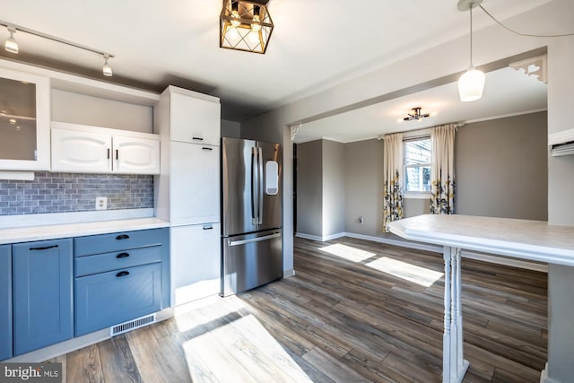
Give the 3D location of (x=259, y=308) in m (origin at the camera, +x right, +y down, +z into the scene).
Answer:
(-0.28, 1.21, 2.45)

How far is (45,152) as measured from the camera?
6.26 feet

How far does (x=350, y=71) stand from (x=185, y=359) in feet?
9.10

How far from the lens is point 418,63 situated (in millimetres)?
1921

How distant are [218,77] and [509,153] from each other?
4.47 metres

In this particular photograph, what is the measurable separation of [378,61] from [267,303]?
2600 millimetres

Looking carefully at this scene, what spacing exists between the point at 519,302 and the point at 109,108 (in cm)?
484

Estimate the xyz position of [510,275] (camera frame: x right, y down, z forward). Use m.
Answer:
(3.15, 1.19, 3.31)

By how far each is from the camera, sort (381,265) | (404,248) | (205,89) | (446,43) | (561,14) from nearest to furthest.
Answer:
(561,14), (446,43), (205,89), (381,265), (404,248)

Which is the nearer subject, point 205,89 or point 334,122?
point 205,89

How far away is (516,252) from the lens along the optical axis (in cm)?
86

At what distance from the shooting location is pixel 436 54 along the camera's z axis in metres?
1.82

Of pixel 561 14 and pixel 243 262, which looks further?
pixel 243 262

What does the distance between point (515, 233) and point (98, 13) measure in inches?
103

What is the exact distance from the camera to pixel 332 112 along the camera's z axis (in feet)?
8.76

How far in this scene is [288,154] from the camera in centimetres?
326

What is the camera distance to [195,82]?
8.25 feet

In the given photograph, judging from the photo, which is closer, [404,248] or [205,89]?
[205,89]

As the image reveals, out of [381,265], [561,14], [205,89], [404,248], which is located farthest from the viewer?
[404,248]

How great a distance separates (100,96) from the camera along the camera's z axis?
2387mm

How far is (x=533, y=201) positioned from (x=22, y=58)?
628cm

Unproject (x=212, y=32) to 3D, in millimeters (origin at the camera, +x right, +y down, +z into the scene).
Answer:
(-542, -1150, 1706)

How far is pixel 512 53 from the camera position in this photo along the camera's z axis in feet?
4.86
